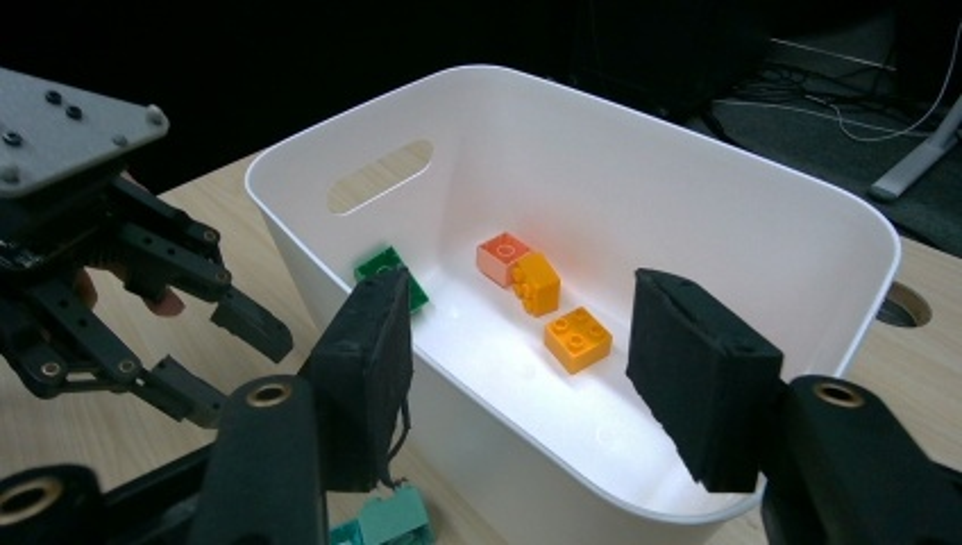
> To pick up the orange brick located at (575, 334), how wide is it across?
Something like 3.6 centimetres.
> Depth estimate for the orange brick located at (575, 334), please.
It's 31.5 centimetres away.
